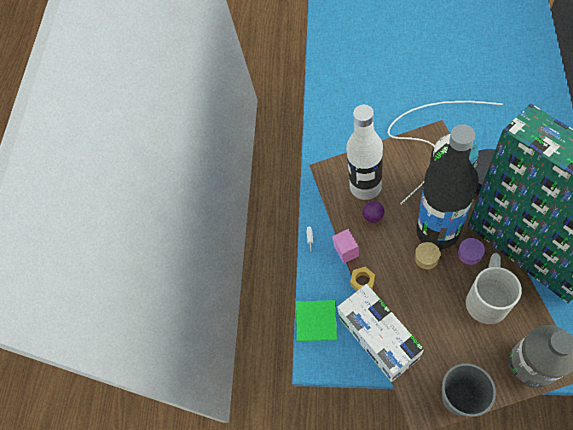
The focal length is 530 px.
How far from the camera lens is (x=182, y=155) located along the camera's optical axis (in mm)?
1279

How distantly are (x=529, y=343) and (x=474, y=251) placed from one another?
7.92 inches

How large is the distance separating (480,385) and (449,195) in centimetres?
28.1

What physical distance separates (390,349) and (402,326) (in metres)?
0.040

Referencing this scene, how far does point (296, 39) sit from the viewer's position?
7.484 feet

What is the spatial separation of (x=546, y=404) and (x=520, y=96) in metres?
0.957

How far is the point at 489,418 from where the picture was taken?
1.538 meters

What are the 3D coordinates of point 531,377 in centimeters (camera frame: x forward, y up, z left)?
(77.1, -23.4, -35.4)

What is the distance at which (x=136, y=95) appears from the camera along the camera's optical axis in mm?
1025

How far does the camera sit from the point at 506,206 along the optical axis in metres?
0.804

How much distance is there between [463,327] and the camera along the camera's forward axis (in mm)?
874

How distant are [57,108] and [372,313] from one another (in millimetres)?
561

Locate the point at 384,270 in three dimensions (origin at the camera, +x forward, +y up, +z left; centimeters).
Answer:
(93.5, -9.8, -17.3)

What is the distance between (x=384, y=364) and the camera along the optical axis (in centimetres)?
79.9

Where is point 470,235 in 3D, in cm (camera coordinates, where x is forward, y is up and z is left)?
(93.9, -3.7, -32.4)

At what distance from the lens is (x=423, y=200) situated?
0.837 metres

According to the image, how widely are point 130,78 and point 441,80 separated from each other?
0.622 metres

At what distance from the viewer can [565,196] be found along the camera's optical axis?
0.680 m
